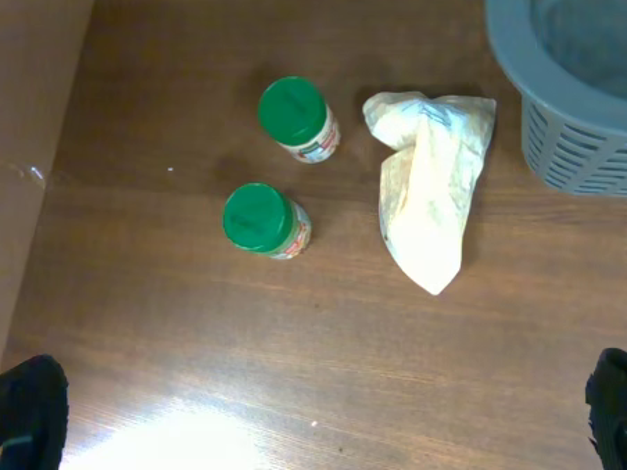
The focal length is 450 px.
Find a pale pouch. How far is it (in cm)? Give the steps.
Pixel: (436, 131)
Edge pixels: (414, 280), (430, 100)
Size in the image = √((430 − 414)² + (280 − 100)²) = 181 px
Physical size ≈ 17.8 cm
Distance from the camera = focal length × physical size / size in the image = 450 × 17.8 / 181 = 44.3 cm
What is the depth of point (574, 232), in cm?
44.0
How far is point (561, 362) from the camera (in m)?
0.42
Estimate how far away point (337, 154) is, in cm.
51.6
